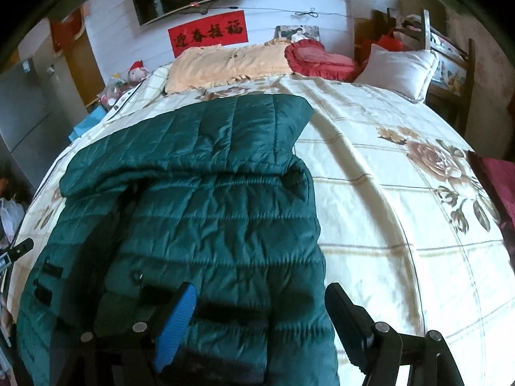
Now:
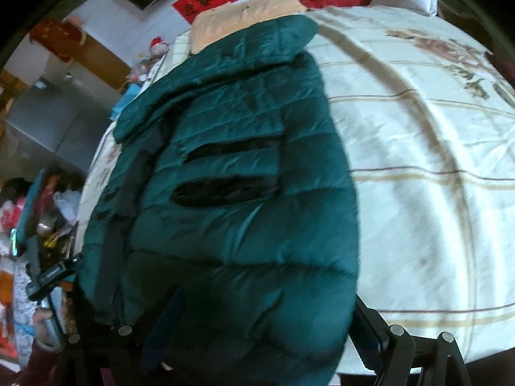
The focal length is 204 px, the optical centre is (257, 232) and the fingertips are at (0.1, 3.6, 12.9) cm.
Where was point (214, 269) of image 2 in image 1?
out of view
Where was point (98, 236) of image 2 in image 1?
[42, 333]
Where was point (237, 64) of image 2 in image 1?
[219, 161]
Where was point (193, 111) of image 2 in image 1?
[154, 209]
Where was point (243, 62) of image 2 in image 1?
[226, 161]
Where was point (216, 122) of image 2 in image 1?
[185, 254]
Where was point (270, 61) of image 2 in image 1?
[259, 169]
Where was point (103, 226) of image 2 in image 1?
[47, 326]
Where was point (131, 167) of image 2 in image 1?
[78, 257]
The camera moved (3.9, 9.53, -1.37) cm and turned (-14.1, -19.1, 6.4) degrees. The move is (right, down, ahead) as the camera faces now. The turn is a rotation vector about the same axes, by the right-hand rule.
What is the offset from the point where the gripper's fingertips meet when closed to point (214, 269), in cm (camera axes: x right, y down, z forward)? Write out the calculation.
In image 1: out of view, so can't triangulate
Depth by eye ~ 12.0 cm
Right of the camera = (x - centre x) * depth / focal length = (214 - 257) * 12.0 / 204 = -2.5 cm
Down from the camera = (y - centre y) * depth / focal length = (269 - 232) * 12.0 / 204 = 2.2 cm
Offset = (right, down, depth) - fingertips = (-2.5, 2.2, 12.0) - (0.1, 3.6, 12.9) = (-2.6, -1.4, -0.9) cm
Is that point where the fingertips would close? maybe
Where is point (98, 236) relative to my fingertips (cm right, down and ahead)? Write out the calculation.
In image 1: (42, 333)
Lens distortion: too large to triangulate
Depth by eye ~ 22.0 cm
Right of the camera ~ -22.1 cm
Down from the camera ~ 0.6 cm
Offset = (right, down, depth) - fingertips = (-22.1, 0.6, 22.0) - (0.1, 3.6, 12.9) = (-22.2, -3.0, 9.1) cm
Is that point where the fingertips would close? no
